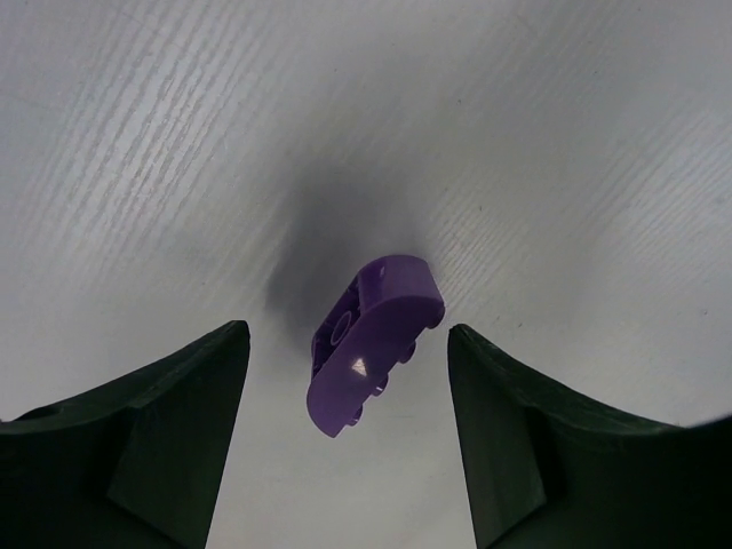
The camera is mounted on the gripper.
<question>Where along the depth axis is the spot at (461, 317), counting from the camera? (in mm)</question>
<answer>The spot at (461, 317) has a depth from the camera of 171 millimeters.</answer>
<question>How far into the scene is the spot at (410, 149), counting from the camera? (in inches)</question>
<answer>From the viewpoint of this photo, the spot at (410, 149) is 5.6 inches away.</answer>
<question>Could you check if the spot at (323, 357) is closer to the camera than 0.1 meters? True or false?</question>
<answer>false</answer>
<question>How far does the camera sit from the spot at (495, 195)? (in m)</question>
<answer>In camera coordinates, the spot at (495, 195) has a depth of 0.150 meters.</answer>
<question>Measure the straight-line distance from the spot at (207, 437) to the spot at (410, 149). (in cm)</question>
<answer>Straight-line distance, the spot at (207, 437) to the spot at (410, 149): 10.2 centimeters.</answer>
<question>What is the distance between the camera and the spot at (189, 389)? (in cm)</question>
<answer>The estimated depth of the spot at (189, 389) from the camera is 9.8 centimeters.</answer>
